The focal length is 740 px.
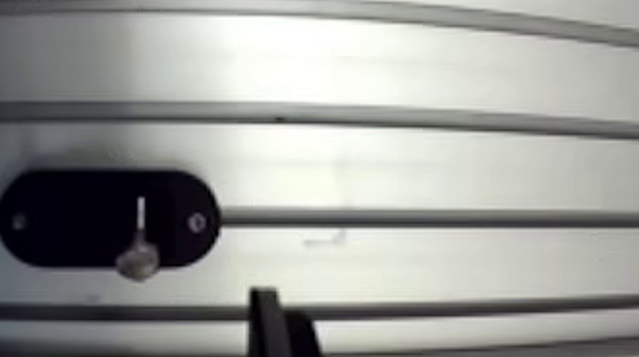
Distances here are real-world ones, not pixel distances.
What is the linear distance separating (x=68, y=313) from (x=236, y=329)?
0.085 meters

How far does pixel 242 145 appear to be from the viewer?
0.342m

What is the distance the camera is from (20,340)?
1.125 ft

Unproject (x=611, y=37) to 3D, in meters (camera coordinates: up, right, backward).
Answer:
(0.076, 0.158, -0.372)

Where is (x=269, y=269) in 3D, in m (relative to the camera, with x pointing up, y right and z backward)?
(-0.044, -0.024, -0.359)

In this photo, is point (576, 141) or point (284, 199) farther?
point (576, 141)

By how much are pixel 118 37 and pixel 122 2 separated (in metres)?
0.016

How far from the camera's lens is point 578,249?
39.5cm

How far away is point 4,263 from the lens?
13.05 inches

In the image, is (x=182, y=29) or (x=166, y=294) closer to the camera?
(x=182, y=29)

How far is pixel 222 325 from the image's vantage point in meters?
0.363

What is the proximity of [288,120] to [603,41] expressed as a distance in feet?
0.575

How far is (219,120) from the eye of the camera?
1.112 feet

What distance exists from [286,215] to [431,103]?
89 millimetres

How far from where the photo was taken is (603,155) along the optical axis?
1.257 ft

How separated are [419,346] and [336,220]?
8.8 cm

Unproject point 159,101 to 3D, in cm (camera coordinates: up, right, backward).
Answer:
(3.6, -7.3, -33.2)

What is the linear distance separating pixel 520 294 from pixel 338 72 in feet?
0.522

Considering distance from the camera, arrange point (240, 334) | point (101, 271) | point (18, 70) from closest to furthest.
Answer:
1. point (18, 70)
2. point (101, 271)
3. point (240, 334)

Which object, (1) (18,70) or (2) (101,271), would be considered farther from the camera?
(2) (101,271)

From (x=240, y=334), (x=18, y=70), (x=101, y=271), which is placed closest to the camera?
(x=18, y=70)

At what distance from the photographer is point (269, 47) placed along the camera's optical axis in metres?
0.333

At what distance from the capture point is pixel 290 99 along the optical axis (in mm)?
341
